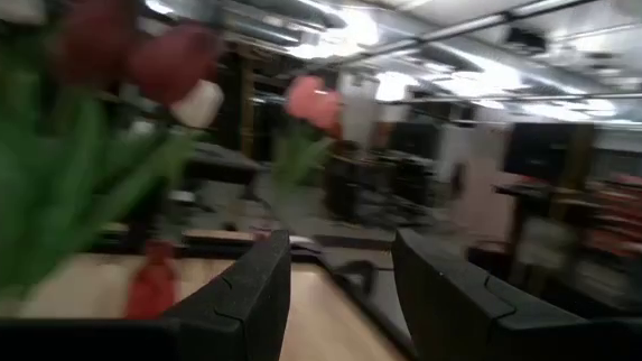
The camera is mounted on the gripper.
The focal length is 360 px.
Q1. I need to know which is nearer the camera, the surface at [450, 345] or the surface at [440, 129]. Use a full sentence.
A1. From the camera's viewpoint, the closer of the surface at [450, 345] and the surface at [440, 129] is the surface at [450, 345].

Q2. How far is the surface at [58, 141] from me, looking through this camera? Use a full sentence.
A2. Looking through the camera, the surface at [58, 141] is about 17cm away.

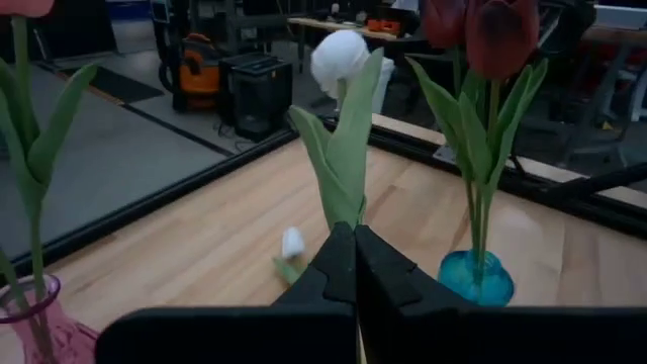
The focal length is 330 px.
Q3. I need to know which is nearer the camera, the surface at [531, 245] or the surface at [185, 71]. Use a full sentence.
A3. From the camera's viewpoint, the closer of the surface at [531, 245] and the surface at [185, 71] is the surface at [531, 245].

Q4. How far is the surface at [223, 130] from me, looking through this camera? Use a full sentence.
A4. Looking through the camera, the surface at [223, 130] is about 260cm away.

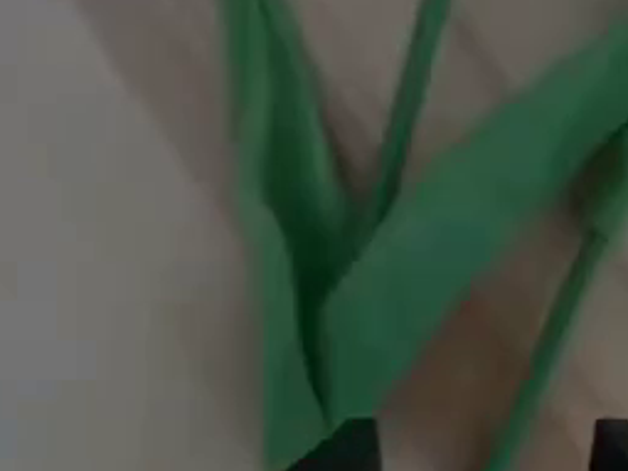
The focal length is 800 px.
Q5. I need to know which is nearer the camera, the surface at [50, 99] or the surface at [311, 464]. Use a full sentence.
A5. From the camera's viewpoint, the closer of the surface at [50, 99] and the surface at [311, 464] is the surface at [311, 464].

Q6. How far is the surface at [89, 75] from me, looking through this camera? Use a full sentence.
A6. Looking through the camera, the surface at [89, 75] is about 14cm away.

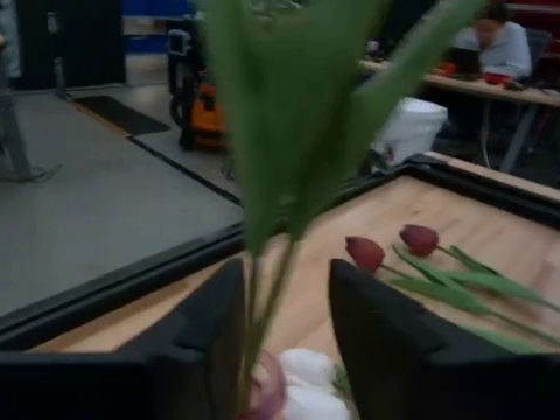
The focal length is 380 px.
Q7. I need to know which is nearer the camera, the surface at [169, 170] or the surface at [433, 184]. Use a full sentence.
A7. From the camera's viewpoint, the closer of the surface at [169, 170] and the surface at [433, 184] is the surface at [433, 184].

Q8. How far is the surface at [273, 142] from me, looking through this camera? Use a full sentence.
A8. Looking through the camera, the surface at [273, 142] is about 8cm away.

